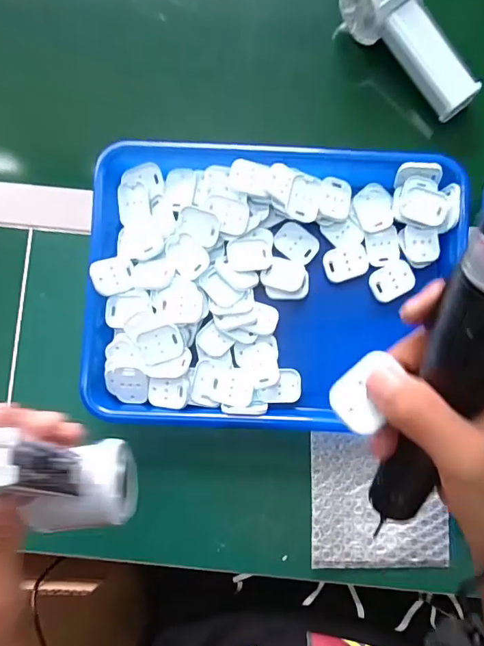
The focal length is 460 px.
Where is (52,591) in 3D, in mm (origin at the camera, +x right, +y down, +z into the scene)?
(-171, 242, 399)

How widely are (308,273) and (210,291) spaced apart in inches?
3.63

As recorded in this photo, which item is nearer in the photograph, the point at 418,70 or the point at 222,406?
the point at 222,406

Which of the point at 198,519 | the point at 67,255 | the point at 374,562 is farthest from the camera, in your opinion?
the point at 67,255

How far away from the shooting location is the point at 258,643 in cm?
36.7

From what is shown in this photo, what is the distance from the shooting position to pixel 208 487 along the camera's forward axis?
0.428 m

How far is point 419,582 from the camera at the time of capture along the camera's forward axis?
377 mm

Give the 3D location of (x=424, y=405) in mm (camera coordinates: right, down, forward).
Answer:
(83, 37, 200)

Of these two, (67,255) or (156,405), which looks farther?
(67,255)

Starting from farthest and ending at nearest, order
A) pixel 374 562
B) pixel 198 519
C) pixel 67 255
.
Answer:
1. pixel 67 255
2. pixel 198 519
3. pixel 374 562

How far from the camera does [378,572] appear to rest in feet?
1.269

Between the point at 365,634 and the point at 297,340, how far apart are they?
280mm

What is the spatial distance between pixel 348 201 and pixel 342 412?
261 millimetres

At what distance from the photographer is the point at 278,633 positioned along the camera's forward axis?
369mm

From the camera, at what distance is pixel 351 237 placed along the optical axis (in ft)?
1.423

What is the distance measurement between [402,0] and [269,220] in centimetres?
22.1

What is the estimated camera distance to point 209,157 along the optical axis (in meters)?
0.444

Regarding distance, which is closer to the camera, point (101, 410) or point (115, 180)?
point (101, 410)

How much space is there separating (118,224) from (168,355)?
0.434 feet

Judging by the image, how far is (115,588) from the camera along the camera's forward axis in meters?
0.477

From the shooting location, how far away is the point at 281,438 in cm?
41.8

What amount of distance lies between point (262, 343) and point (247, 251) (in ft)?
0.276

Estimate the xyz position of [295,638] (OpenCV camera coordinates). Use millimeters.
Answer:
(45, 269, 359)
